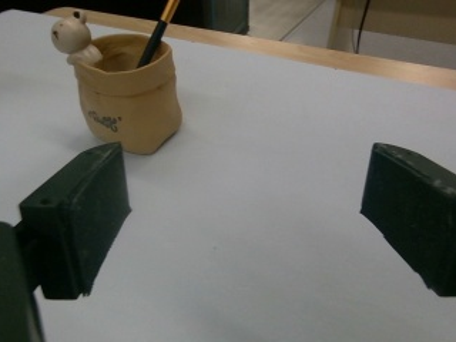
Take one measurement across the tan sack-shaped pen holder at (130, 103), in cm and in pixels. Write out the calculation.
Actual span ≈ 10.2 cm
Edges: (119, 35), (137, 153)
Apparent span = √((137 - 119)² + (153 - 35)²) = 119 px
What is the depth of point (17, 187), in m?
0.24
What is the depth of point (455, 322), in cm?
15.8
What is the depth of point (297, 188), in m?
0.23
